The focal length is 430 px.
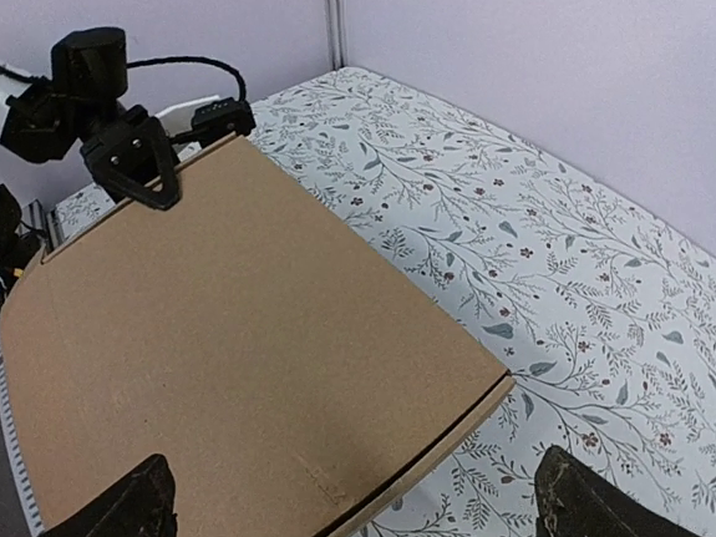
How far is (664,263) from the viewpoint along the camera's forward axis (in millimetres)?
477

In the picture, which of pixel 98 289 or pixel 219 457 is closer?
pixel 219 457

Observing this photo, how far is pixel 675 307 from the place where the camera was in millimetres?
431

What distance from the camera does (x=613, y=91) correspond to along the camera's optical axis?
1.643 ft

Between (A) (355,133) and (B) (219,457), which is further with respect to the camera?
(A) (355,133)

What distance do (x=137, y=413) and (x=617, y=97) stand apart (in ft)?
2.162

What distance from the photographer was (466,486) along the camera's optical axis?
0.328 metres

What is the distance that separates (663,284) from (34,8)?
3.296 feet

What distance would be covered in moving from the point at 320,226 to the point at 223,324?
78 millimetres

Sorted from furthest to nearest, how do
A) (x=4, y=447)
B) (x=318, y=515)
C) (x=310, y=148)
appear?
1. (x=310, y=148)
2. (x=4, y=447)
3. (x=318, y=515)

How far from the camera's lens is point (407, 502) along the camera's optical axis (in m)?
0.321

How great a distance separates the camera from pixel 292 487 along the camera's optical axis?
16.1 cm

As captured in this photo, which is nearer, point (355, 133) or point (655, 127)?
point (655, 127)

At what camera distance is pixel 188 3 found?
62.8cm

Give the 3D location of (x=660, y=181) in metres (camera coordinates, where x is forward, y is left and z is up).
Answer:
(0.508, -0.447, 0.126)

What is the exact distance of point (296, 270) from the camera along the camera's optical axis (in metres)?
0.225

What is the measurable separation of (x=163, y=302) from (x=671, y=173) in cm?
64.2

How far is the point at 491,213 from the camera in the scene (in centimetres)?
55.1

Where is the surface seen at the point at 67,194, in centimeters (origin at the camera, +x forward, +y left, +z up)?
(68.5, 56.4, 14.1)

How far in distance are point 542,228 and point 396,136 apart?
11.55 inches

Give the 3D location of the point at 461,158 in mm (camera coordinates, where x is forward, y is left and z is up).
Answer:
(638, -162, 171)

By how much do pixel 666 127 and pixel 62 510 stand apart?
2.388 ft

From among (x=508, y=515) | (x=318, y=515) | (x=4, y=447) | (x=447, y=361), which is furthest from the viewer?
(x=4, y=447)
